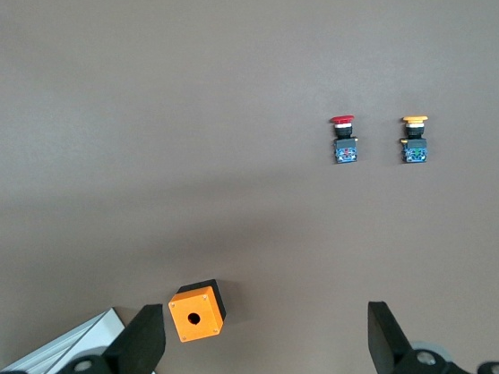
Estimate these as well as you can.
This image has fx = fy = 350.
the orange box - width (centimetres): 9
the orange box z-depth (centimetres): 59
